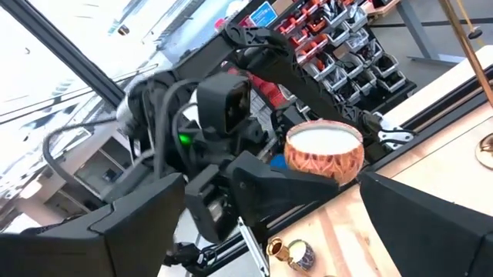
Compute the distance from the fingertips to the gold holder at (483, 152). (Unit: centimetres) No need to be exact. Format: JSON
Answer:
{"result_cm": 31}
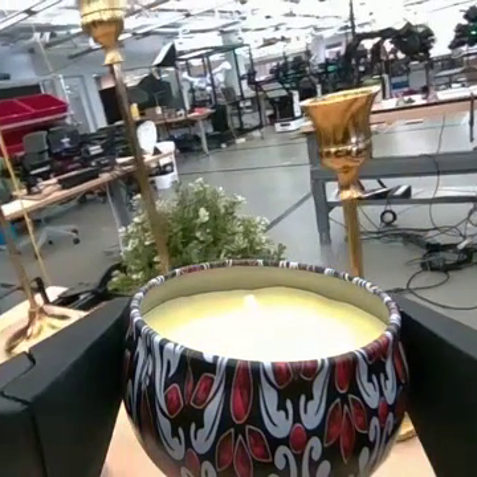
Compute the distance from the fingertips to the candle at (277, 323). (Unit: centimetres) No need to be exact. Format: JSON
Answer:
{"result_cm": 1}
